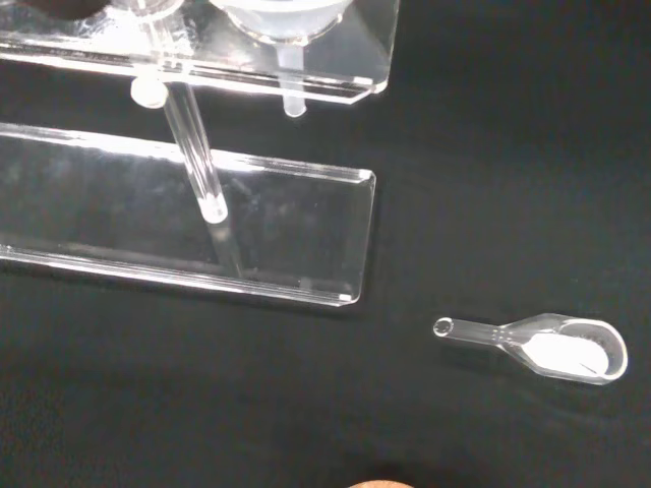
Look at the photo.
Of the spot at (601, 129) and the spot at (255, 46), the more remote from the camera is the spot at (601, 129).
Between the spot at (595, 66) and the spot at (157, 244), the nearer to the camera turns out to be the spot at (157, 244).
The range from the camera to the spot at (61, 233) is 0.40 m.
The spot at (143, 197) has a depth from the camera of 0.41 m.
